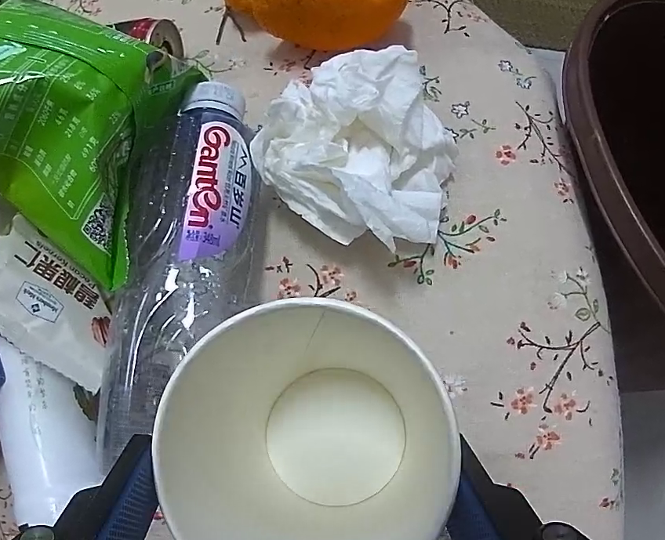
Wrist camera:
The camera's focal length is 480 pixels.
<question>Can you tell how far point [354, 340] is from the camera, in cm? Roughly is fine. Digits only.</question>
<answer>11</answer>
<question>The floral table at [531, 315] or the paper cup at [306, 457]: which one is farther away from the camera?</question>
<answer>floral table</answer>
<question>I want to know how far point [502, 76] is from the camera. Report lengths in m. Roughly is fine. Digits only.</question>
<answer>0.24</answer>
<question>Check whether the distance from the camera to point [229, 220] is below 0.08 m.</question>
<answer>No.</answer>
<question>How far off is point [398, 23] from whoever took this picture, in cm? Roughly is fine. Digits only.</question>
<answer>26</answer>
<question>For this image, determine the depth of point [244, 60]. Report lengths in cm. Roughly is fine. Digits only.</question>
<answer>27</answer>
